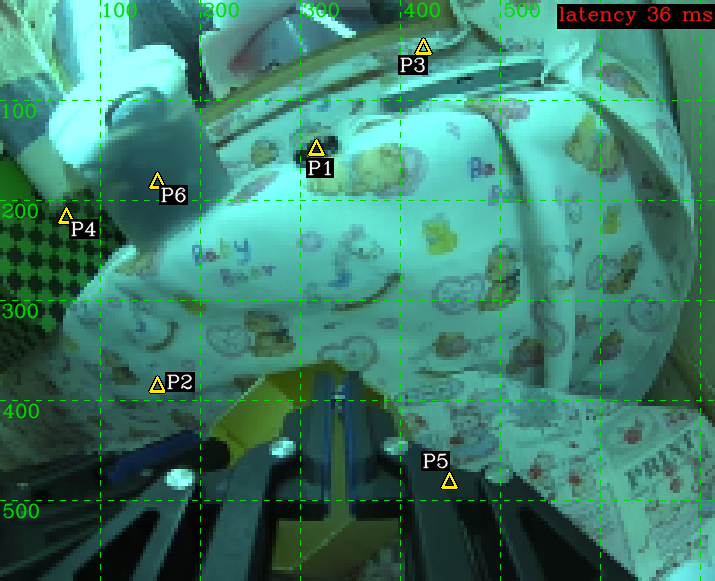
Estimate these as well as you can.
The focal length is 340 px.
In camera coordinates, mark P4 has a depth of 18.6 centimetres.
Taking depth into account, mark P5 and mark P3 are 25.4 centimetres apart.
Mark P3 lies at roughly 19.0 centimetres from the camera.
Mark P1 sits 14.4 centimetres from the camera.
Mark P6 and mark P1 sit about 8.7 centimetres from each other.
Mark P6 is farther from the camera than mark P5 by 7.8 centimetres.
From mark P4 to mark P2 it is 15.9 centimetres.
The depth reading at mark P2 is 20.4 centimetres.
